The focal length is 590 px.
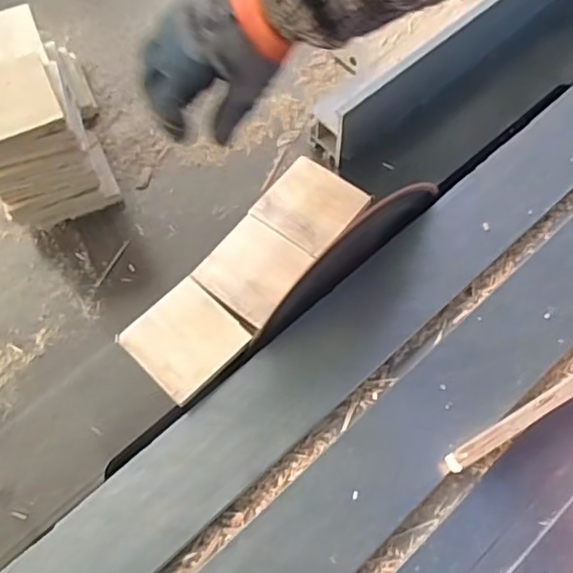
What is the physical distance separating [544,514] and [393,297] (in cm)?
22.7

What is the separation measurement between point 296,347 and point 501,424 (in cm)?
19.3

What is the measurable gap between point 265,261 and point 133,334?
14.0 centimetres

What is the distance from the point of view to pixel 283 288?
554 mm

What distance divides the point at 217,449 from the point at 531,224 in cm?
38.4

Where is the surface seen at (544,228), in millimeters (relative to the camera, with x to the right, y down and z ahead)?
(267, -59, 599)

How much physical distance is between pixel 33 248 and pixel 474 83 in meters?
0.513

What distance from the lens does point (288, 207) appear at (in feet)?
1.947

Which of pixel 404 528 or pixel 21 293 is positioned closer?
pixel 404 528

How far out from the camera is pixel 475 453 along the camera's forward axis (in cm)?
46.6

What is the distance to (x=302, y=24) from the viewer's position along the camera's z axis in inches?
15.84

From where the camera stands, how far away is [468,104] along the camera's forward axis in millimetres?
688

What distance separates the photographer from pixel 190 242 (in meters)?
0.598

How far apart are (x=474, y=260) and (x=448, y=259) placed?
0.027m

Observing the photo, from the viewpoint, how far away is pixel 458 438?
0.500 meters

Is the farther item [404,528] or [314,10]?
[404,528]

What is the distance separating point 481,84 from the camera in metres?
0.679

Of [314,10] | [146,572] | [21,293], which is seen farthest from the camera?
[21,293]

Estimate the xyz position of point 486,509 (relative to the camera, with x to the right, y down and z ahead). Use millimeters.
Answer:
(167, 186, 475)

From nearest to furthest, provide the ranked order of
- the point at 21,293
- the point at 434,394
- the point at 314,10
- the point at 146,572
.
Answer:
1. the point at 314,10
2. the point at 146,572
3. the point at 434,394
4. the point at 21,293

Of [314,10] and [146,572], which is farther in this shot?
[146,572]

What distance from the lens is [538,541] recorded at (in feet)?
1.506

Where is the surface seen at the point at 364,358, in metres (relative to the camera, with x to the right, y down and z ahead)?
(0.073, 0.067, 0.540)
